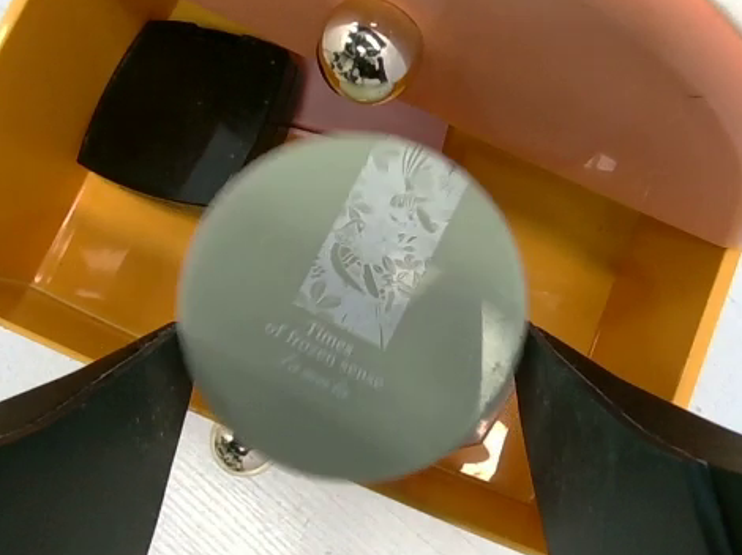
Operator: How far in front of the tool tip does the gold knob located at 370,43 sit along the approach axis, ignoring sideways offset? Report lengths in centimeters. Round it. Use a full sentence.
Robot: Along where the gripper points, the separation between its tips and the gold knob located at 370,43 is 4 cm.
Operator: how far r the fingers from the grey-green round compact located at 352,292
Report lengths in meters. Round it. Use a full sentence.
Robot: The distance separating the grey-green round compact located at 352,292 from the fingertips is 0.02 m.
